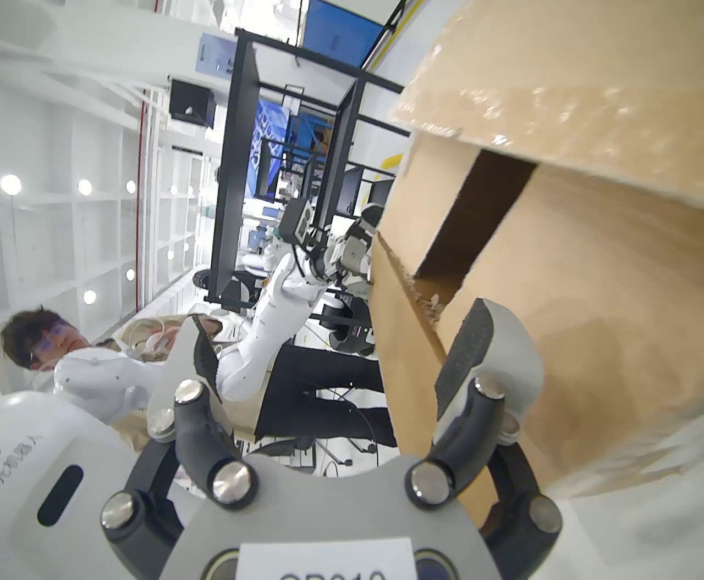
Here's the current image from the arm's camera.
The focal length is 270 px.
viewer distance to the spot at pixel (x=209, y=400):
3.1 inches.
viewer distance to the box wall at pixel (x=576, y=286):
4.2 inches.
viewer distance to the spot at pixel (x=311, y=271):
18.9 inches.
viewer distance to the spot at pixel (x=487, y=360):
2.9 inches.
